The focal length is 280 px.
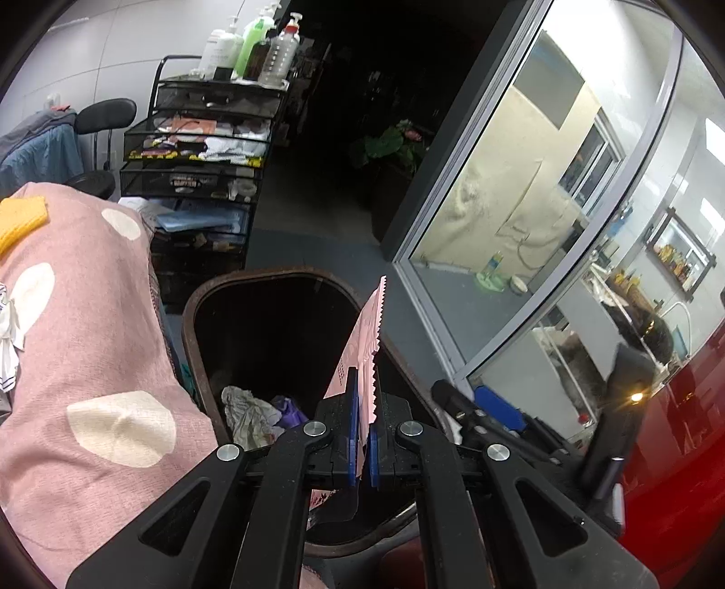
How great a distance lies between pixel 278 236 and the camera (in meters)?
1.506

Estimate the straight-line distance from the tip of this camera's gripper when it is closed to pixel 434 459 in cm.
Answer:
6.9

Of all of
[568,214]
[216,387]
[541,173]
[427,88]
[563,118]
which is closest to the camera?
[216,387]

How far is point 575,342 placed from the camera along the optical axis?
0.794 metres

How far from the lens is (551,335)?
0.882 meters

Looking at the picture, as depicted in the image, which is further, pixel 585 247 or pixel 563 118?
pixel 563 118

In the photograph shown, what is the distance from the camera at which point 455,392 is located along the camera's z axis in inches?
7.12

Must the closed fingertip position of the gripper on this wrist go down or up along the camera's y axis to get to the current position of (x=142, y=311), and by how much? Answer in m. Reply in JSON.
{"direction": "up", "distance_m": 0.028}

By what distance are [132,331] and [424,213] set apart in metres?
1.475

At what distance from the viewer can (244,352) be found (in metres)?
0.382

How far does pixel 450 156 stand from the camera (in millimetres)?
1212

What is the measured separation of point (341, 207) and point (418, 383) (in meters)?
1.947

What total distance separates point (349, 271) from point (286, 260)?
0.348 metres

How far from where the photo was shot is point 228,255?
0.610m

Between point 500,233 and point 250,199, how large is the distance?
171.2cm

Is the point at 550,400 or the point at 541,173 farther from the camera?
the point at 541,173

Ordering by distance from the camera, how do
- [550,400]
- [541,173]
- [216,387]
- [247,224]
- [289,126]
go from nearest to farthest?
[216,387] → [247,224] → [550,400] → [541,173] → [289,126]

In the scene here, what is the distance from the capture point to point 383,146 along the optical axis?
1.700m

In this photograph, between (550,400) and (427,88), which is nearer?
(550,400)

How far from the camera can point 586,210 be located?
5.809 feet

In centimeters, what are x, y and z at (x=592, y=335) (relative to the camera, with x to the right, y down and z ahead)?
(78.2, 10.9, 71.3)

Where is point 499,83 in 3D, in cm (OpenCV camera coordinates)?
(65.8, -107.1, 90.6)

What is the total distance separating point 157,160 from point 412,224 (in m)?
1.313

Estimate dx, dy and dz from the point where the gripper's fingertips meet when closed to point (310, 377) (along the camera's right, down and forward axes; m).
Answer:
(-0.087, 0.085, 0.311)

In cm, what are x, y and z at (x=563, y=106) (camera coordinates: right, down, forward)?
(120.7, -119.6, 102.5)

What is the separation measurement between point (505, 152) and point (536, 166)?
0.327 m

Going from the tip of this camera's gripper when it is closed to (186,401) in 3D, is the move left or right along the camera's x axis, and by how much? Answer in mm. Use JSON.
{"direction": "left", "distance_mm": 108}
